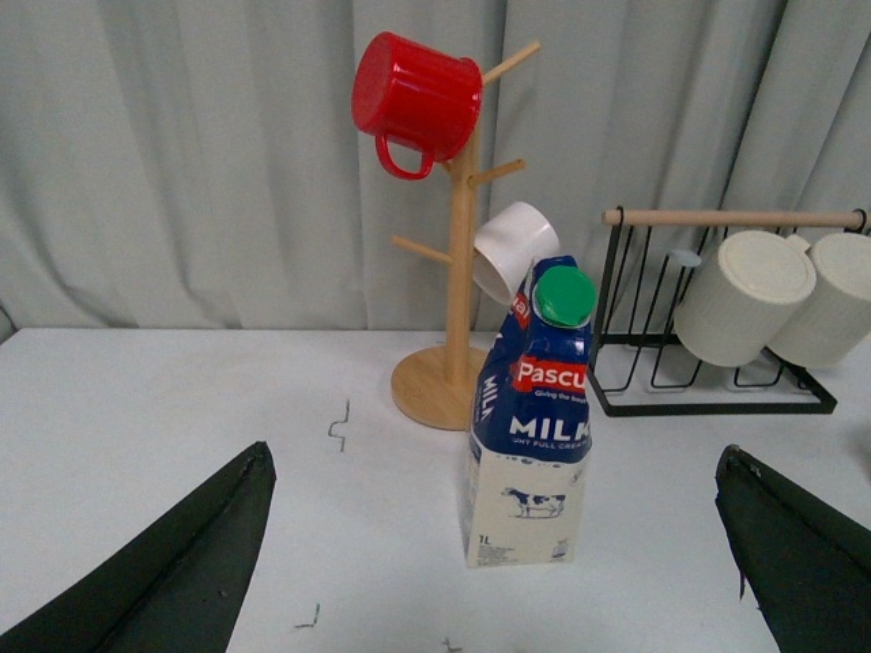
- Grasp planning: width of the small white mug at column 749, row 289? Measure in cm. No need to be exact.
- About 8 cm.
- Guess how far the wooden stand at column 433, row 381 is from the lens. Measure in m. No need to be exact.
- 0.53 m, roughly.
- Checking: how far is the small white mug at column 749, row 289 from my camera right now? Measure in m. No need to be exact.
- Roughly 0.41 m.
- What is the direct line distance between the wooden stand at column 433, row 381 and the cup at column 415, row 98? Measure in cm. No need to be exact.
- Estimated: 27 cm.
